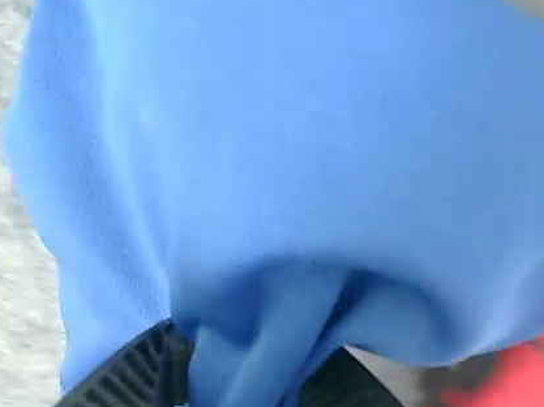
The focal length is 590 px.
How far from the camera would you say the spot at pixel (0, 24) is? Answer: 197 mm
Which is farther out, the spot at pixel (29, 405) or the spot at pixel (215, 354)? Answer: the spot at pixel (29, 405)
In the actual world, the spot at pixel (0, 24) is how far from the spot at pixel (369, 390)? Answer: 168 mm
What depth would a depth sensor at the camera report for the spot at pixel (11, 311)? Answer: 233 mm
